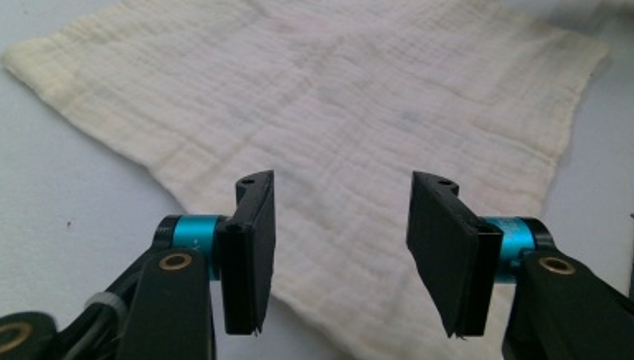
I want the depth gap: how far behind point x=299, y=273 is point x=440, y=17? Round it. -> That's about 14 centimetres.
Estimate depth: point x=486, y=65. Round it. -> I'd say 24 centimetres.
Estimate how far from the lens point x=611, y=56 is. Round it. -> Looks like 26 centimetres.
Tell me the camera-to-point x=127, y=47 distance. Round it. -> Roughly 22 centimetres.
